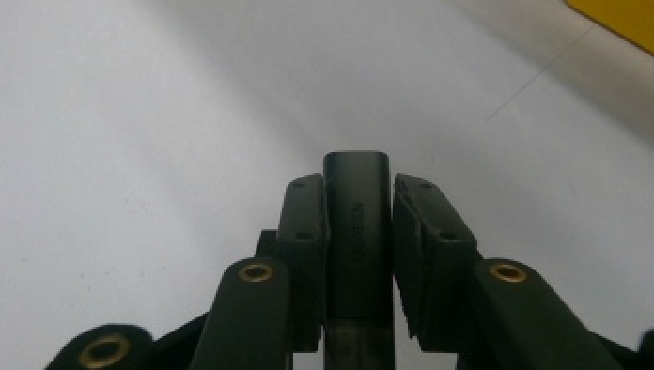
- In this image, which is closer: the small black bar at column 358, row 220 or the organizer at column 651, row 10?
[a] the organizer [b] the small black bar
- [b]
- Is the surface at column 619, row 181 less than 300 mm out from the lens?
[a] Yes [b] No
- [a]
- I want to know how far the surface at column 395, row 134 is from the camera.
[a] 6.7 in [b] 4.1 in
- [a]
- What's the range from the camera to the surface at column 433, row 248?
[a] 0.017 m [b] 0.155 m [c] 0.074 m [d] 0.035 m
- [c]
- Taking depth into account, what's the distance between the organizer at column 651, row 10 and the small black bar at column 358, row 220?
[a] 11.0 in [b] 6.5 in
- [b]
